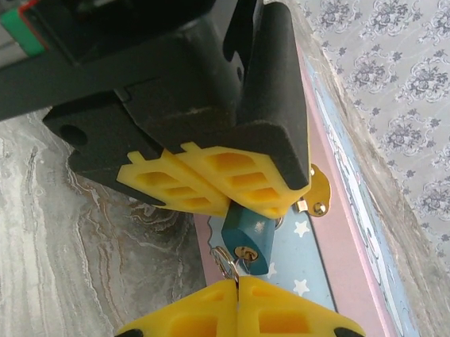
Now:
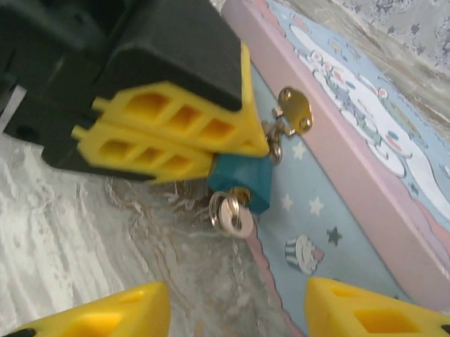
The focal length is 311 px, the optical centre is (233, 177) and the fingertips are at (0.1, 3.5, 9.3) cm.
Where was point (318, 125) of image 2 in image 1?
[332, 216]
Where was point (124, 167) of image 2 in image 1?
[145, 190]
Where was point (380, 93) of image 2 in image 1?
[357, 179]
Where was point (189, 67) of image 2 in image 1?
[297, 152]
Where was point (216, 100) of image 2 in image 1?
[286, 178]
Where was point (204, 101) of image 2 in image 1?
[277, 175]
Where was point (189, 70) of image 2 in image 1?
[296, 156]
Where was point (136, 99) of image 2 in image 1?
[223, 155]
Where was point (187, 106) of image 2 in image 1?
[260, 174]
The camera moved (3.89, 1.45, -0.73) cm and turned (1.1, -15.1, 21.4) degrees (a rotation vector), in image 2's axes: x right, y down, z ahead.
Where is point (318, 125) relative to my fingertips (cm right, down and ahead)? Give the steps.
In image 1: (332, 216)
Lens distortion: small
With the camera's turn undone = (332, 216) rotated by (-1.1, 15.1, -21.4) degrees = (442, 167)
Parallax in x = 442 - 318 = 124 px
Pixels from centre = 442 - 233 = 209 px
Depth = (focal length * move right - pixels from centre * move ahead) / parallax = (311 * 3.89 - 209 * (-0.73)) / 124 = (1209.79 - (-152.57)) / 124 = 1362.36 / 124 = 11.0 cm
Right of the camera = (x - centre x) * depth / focal length = (318 - 233) * 11.0 / 311 = 3.0 cm
Down from the camera = (y - centre y) * depth / focal length = (125 - 177) * 11.0 / 311 = -1.8 cm
From the fingertips = (right, down, depth) - fingertips = (3.0, -1.8, 11.0) - (0.1, 3.5, 9.3) = (2.9, -5.3, 1.7) cm
Between the fingers? no
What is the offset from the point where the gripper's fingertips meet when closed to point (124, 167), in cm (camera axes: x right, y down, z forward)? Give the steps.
In image 1: (145, 190)
Lens distortion: small
With the camera's turn undone = (145, 190) rotated by (-1.1, 15.1, -21.4) degrees = (239, 211)
Parallax in x = 239 - 124 = 115 px
Pixels from centre = 239 - 233 = 6 px
Depth = (focal length * move right - pixels from centre * move ahead) / parallax = (311 * 3.89 - 6 * (-0.73)) / 115 = (1209.79 - (-4.38)) / 115 = 1214.17 / 115 = 10.6 cm
Right of the camera = (x - centre x) * depth / focal length = (124 - 233) * 10.6 / 311 = -3.7 cm
Down from the camera = (y - centre y) * depth / focal length = (167 - 177) * 10.6 / 311 = -0.3 cm
From the fingertips = (right, down, depth) - fingertips = (-3.7, -0.3, 10.6) - (0.1, 3.5, 9.3) = (-3.8, -3.8, 1.3) cm
Between the fingers? no
